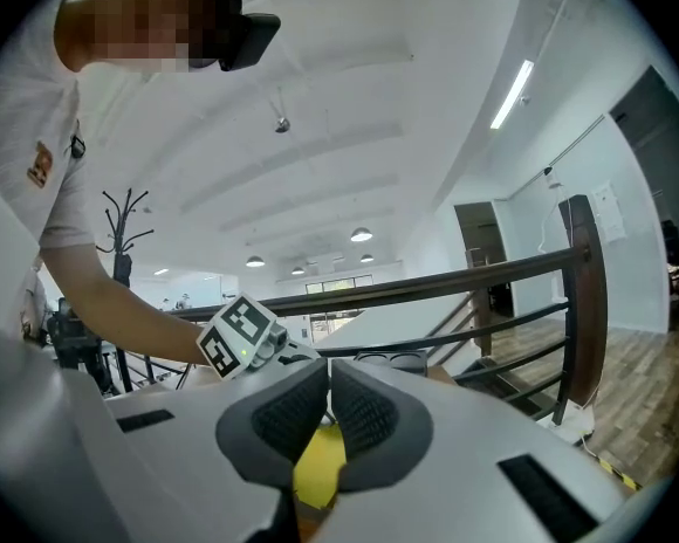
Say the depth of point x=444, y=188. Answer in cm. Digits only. 233
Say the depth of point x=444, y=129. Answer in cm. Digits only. 166
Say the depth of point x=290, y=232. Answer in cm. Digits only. 654
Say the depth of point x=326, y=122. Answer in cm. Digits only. 262
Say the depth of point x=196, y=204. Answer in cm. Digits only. 392
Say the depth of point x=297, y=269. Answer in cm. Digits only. 800
